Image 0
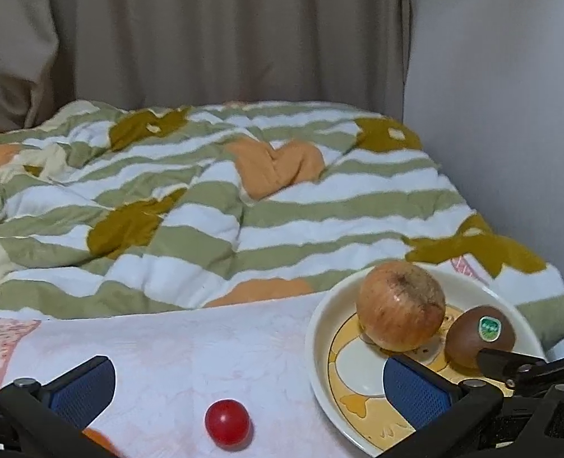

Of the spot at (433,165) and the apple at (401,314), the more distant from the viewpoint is the spot at (433,165).
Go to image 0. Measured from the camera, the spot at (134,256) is 63 centimetres away.
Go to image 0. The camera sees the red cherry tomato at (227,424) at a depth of 26 centimetres.
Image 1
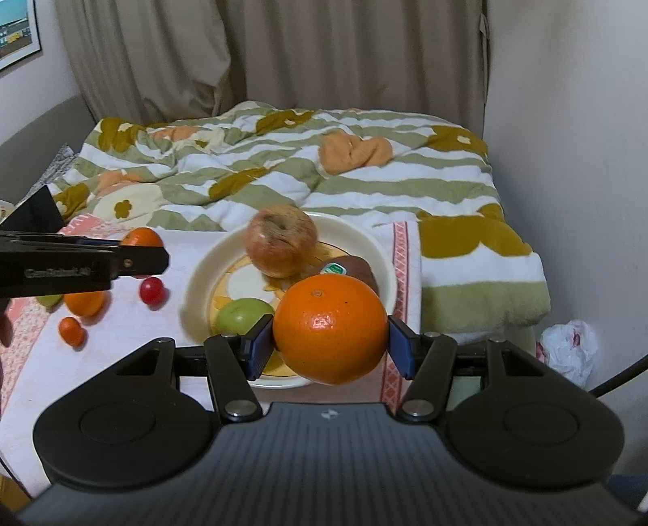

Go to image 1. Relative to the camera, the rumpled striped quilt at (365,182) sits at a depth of 78 centimetres.
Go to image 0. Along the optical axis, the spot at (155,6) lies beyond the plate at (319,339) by 83 centimetres.
